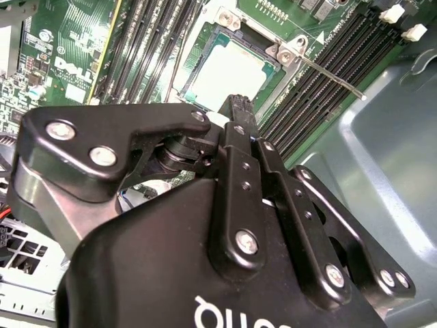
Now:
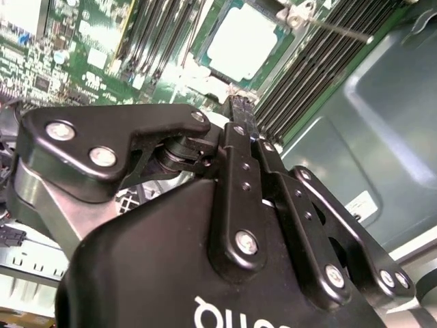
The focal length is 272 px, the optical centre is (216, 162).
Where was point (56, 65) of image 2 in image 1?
[32, 100]
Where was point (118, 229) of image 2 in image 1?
on the gripper
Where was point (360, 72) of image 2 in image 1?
[356, 108]
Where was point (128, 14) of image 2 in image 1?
[105, 51]
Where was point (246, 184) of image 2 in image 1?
on the gripper
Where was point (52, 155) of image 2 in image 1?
on the gripper
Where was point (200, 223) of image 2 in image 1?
on the gripper
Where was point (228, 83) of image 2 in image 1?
hidden
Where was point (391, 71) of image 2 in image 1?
[389, 112]
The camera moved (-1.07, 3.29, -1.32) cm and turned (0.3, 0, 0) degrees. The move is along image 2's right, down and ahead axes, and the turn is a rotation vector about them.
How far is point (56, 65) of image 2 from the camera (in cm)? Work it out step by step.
Match in image 1: (32, 100)
Lens distortion: small
Without the rotation = (32, 100) rotated by (-0.3, 0, 0) degrees = (32, 101)
Parallax in y = 101 - 65 = 36 px
Pixels from centre = 101 - 162 = -61 px
Depth = (focal length * move down - pixels from centre * move ahead) / parallax = (272 * 3.29 - (-61) * (-1.32)) / 36 = (894.88 - 80.52) / 36 = 814.36 / 36 = 22.6 cm
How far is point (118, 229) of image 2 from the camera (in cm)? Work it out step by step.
Match in image 1: it moves with the camera, so can't triangulate
Estimated depth: about 6.1 cm
